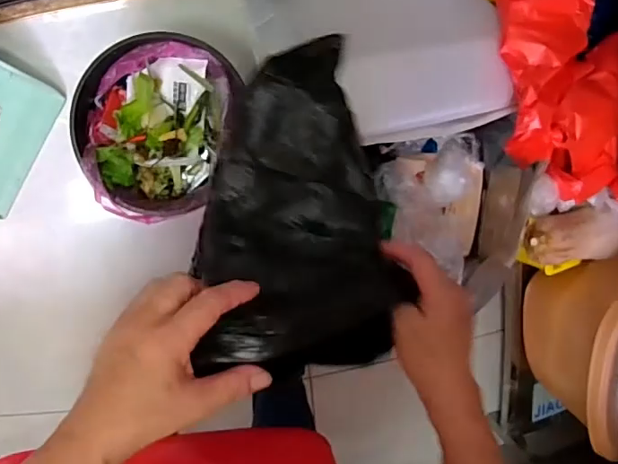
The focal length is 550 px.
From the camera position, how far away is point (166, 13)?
88.2 cm

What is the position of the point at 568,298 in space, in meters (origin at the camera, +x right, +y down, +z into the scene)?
(0.461, 0.121, 0.895)

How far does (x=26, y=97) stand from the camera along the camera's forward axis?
87.0 cm

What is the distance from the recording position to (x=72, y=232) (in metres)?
0.951

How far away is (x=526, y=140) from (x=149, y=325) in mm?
606

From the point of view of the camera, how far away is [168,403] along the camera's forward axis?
301mm

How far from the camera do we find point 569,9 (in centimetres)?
73.0

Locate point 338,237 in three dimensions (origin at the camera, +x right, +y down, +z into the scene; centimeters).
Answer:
(2.6, 0.5, 48.0)

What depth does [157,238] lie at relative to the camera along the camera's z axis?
101.5 cm

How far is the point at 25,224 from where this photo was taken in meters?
0.920

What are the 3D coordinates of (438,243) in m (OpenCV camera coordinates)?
(0.202, 0.020, 0.846)

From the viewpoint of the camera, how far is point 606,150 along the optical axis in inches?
30.69

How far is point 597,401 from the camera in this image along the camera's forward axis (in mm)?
786

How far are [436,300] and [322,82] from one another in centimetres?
21.9
